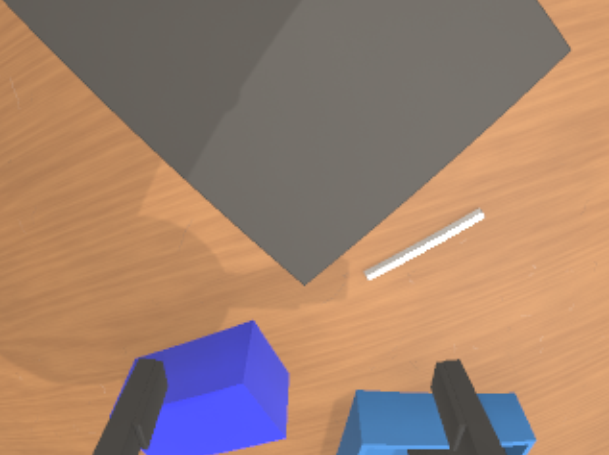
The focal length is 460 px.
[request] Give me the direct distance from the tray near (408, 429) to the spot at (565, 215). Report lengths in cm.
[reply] around 14.2 centimetres
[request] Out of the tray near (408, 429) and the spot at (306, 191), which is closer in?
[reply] the spot at (306, 191)
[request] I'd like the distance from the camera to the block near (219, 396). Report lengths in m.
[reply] around 0.200 metres
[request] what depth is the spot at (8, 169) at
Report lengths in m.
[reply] around 0.204 metres
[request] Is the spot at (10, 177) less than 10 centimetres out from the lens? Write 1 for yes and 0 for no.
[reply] 0
